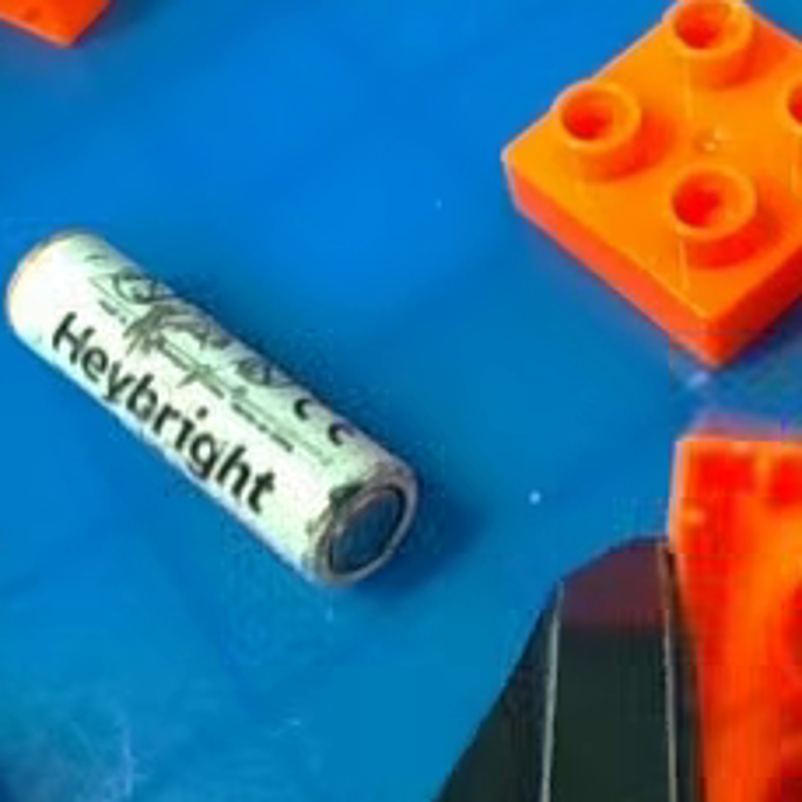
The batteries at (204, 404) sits 13.2 centimeters from the camera.
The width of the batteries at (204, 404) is 1.4 centimeters.
